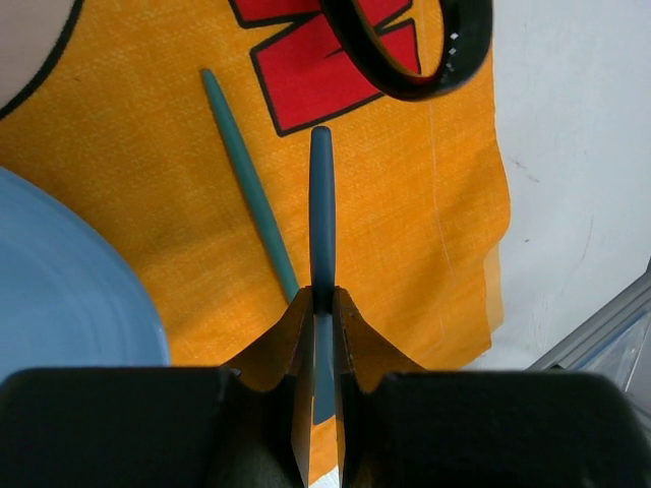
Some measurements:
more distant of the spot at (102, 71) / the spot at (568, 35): the spot at (568, 35)
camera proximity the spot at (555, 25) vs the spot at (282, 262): the spot at (282, 262)
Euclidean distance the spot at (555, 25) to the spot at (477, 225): 119 millimeters
